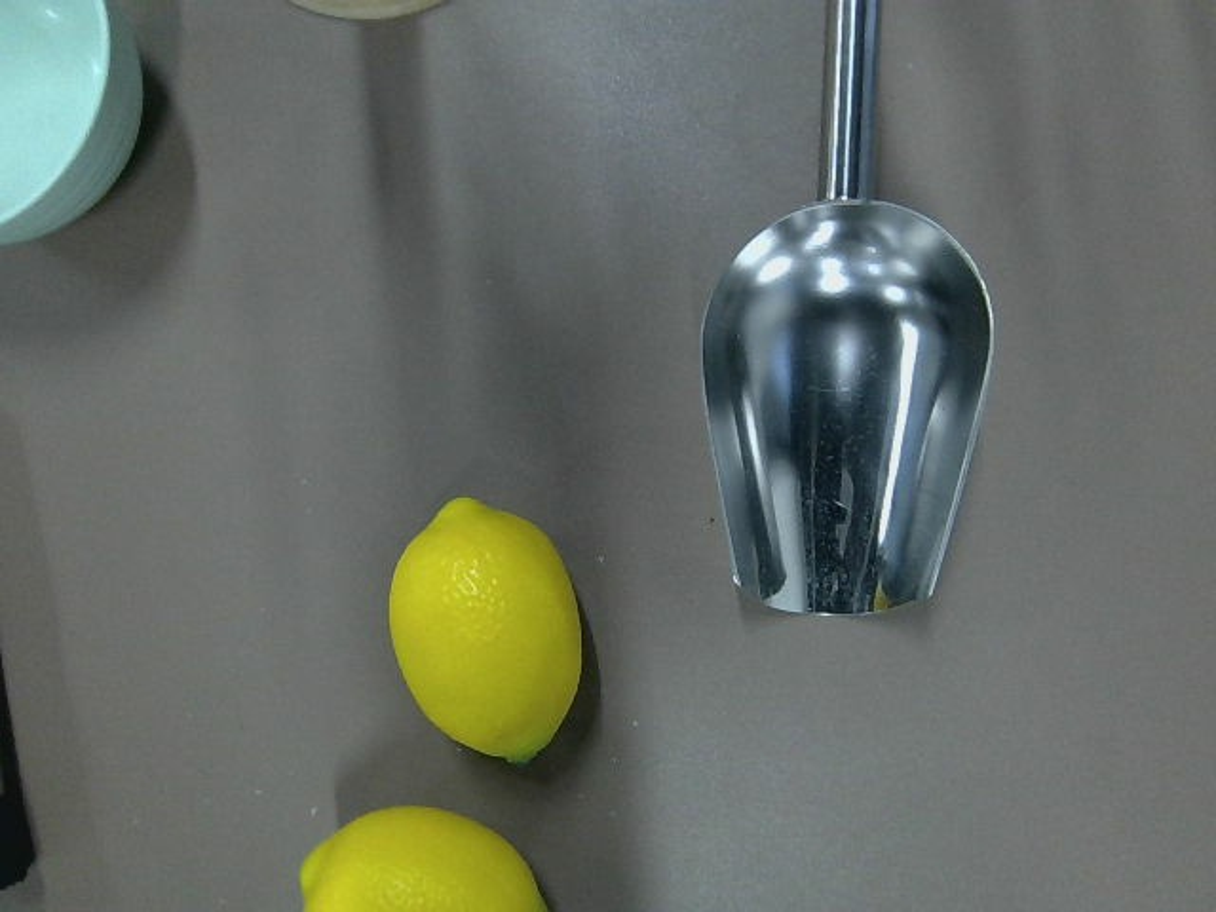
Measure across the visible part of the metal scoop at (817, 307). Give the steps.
Physical size ≈ 9.4 cm
Endpoints: (707, 307), (990, 307)
Apparent size = 990 − 707 = 283 px
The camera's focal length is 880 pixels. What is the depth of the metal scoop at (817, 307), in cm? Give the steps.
Distance = focal length × physical size / apparent size = 880 × 9.4 / 283 = 29.2 cm
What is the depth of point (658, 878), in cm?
33.8
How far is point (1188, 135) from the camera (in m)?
0.325
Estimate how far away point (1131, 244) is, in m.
0.326
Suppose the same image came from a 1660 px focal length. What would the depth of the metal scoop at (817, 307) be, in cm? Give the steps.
Distance = focal length × physical size / apparent size = 1660 × 9.4 / 283 = 55.1 cm
